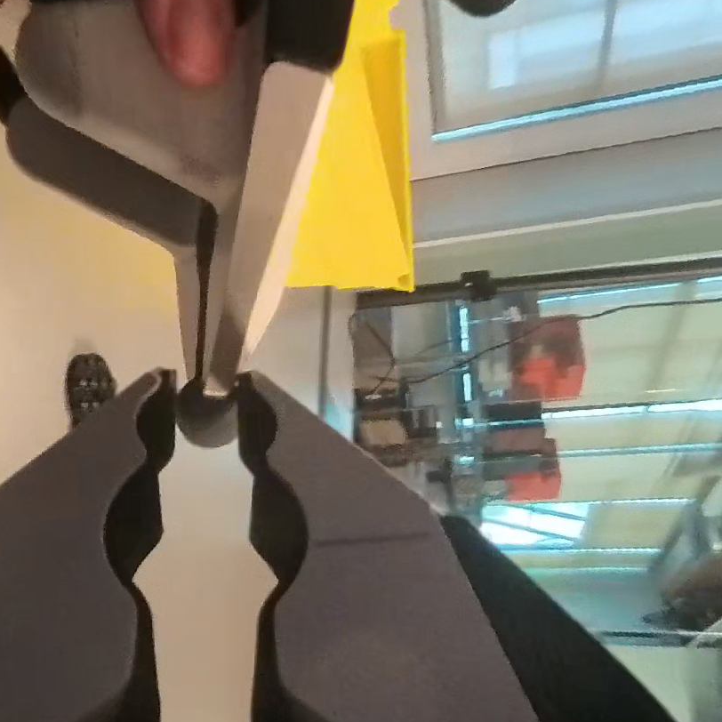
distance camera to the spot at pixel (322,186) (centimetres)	39.9
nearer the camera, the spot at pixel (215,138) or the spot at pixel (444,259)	spot at pixel (215,138)
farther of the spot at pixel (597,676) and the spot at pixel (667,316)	spot at pixel (667,316)
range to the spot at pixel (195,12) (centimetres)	13.8
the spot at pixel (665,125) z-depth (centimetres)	373.3
